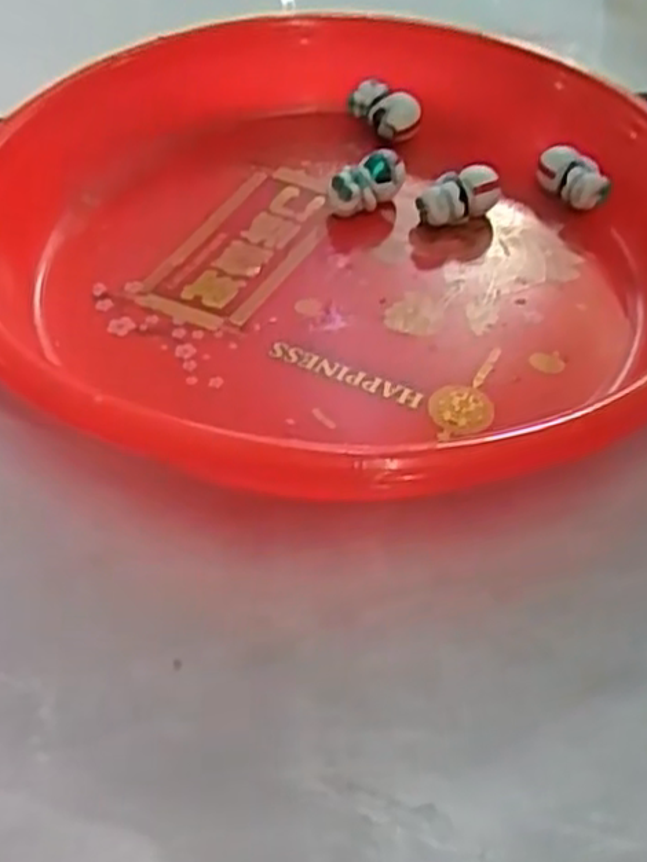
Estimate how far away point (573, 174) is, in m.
0.27
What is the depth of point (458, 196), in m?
0.26
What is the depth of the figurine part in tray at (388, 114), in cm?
29.7
